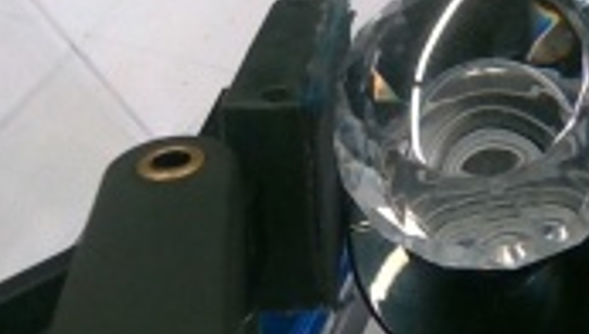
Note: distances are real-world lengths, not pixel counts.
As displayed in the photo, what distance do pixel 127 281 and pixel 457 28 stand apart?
4.6 cm

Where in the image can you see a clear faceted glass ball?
(488,120)

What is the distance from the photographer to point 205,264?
0.067 meters

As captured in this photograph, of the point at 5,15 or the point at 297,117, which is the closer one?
the point at 297,117

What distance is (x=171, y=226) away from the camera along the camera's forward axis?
7.3cm

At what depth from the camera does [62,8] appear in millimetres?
349

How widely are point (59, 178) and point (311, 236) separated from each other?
0.724 ft

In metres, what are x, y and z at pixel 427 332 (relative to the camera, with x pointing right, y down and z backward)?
(0.019, 0.023, -0.105)

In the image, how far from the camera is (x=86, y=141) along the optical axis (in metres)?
0.300

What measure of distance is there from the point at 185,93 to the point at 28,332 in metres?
0.233

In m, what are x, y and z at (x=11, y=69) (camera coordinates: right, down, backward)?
(-0.081, -0.029, -0.233)

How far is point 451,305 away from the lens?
10.4 cm

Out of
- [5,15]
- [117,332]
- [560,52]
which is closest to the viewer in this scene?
[117,332]

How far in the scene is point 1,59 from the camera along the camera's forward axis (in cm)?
23.1

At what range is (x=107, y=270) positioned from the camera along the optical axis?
69 millimetres

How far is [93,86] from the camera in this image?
1.041 feet
